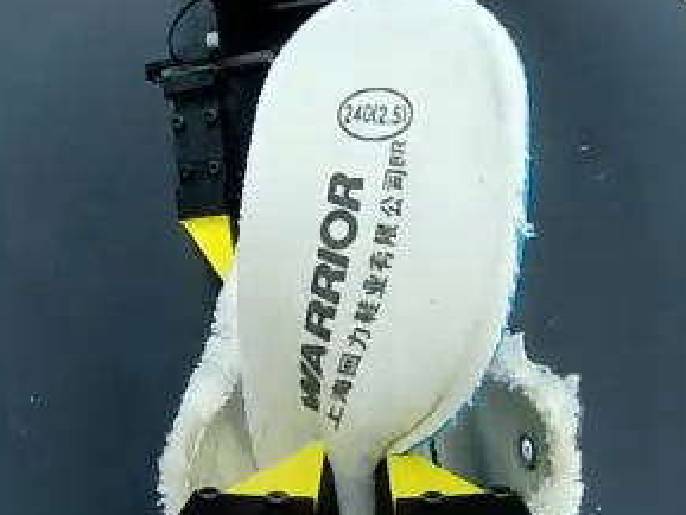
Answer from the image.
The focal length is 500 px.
Measured from the camera, pixel column 27, row 131 is 25.8 cm away.
Measured from the camera, pixel column 442, row 390 is 8.9 cm away.
Measured from the camera, pixel column 589, row 91 is 24.2 cm away.
Measured from the camera, pixel column 17, row 414 is 20.5 cm away.
Measured from the camera, pixel column 570, row 98 is 24.1 cm away.
Measured from the camera, pixel column 119, row 145 is 24.7 cm away.
The depth of pixel column 60, row 176 is 24.4 cm.
The real-world distance between pixel column 27, row 131 and pixel column 589, row 91 is approximately 33.0 cm.
